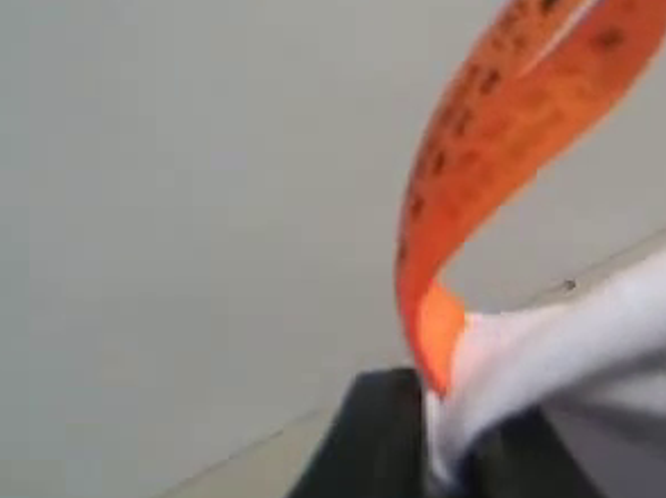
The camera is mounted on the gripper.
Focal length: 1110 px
Query: Q: distance between the spot at pixel (370, 64) and the spot at pixel (415, 91)?
1. 5.0 cm
2. 8.2 cm
3. 3.0 cm
4. 13.6 cm
Result: 3
Query: How far is the spot at pixel (327, 311) from me, looking through this camera?
1. 71.2 cm
2. 127.6 cm
3. 410.4 cm
4. 228.9 cm
Result: 1
Query: Let me know whether the spot at pixel (35, 288) is farther from the camera than 40 cm.
1. Yes
2. No
Result: 1
Query: Work out how far the spot at pixel (327, 311) is from the spot at pixel (587, 200).
1. 11.5 cm
2. 27.6 cm
3. 17.8 cm
4. 7.4 cm
Result: 3
Query: Estimate the real-world distance between the spot at pixel (35, 288) and the spot at pixel (223, 32).
1. 22.7 cm
2. 34.6 cm
Result: 1
